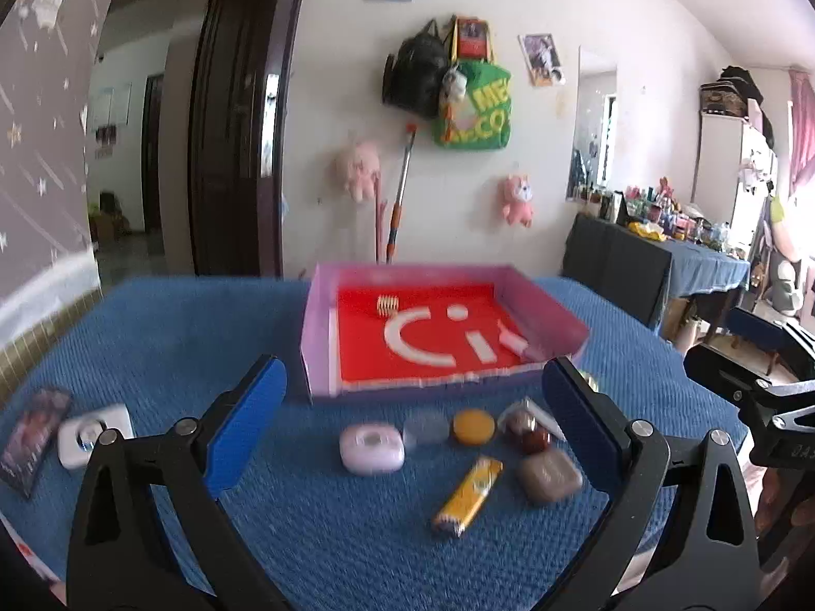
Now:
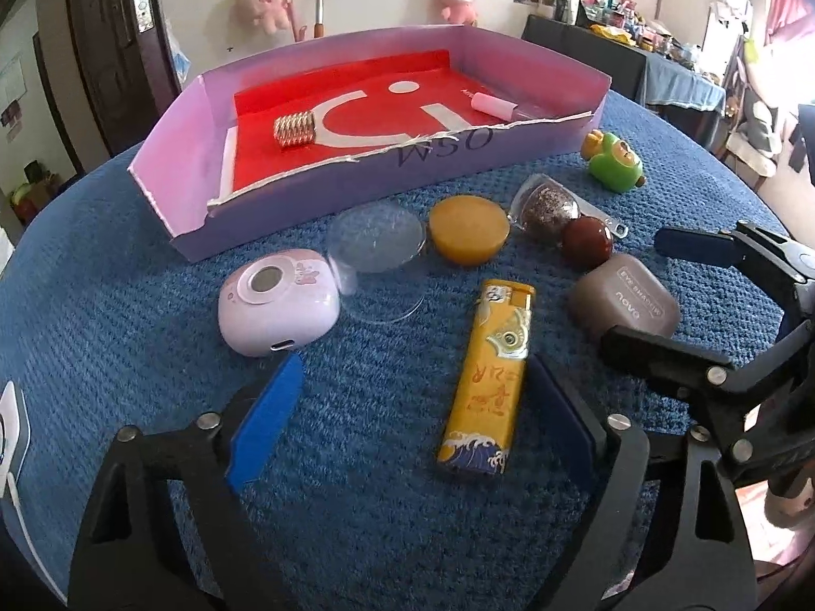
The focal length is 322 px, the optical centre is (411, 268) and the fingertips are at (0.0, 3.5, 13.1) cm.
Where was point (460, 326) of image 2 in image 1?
[459, 473]
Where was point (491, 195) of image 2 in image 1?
[492, 410]
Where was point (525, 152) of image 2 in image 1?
[522, 382]
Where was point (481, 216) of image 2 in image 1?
[481, 424]
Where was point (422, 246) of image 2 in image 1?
[448, 435]
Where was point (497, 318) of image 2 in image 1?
[479, 473]
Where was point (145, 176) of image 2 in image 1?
[305, 357]
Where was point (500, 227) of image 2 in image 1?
[490, 430]
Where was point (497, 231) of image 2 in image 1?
[487, 432]
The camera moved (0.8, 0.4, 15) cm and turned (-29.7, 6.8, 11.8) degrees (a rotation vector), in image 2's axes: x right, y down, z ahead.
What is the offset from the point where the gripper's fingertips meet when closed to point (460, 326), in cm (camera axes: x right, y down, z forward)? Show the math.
Same point in image 1: (459, 473)
Lens distortion: too large to triangulate
Depth ≈ 12.8 cm
Right of the camera = (x − centre x) × depth ÷ focal length = (460 − 411) × 12.8 ÷ 322 = 1.9 cm
Down from the camera = (y − centre y) × depth ÷ focal length = (326 − 268) × 12.8 ÷ 322 = 2.3 cm
From the fingertips = (right, down, depth) − fingertips = (1.9, 2.3, 12.8) − (0.0, 3.5, 13.1) = (1.9, -1.2, -0.3) cm
Between the fingers? maybe
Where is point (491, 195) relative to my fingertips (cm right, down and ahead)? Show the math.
Same point in image 1: (492, 410)
Lens distortion: too large to triangulate
Depth ≈ 18.3 cm
Right of the camera ≈ 4.7 cm
Down from the camera ≈ -4.3 cm
From the fingertips = (right, down, depth) − fingertips = (4.7, -4.3, 18.3) − (0.0, 3.5, 13.1) = (4.7, -7.8, 5.2) cm
Between the fingers? no
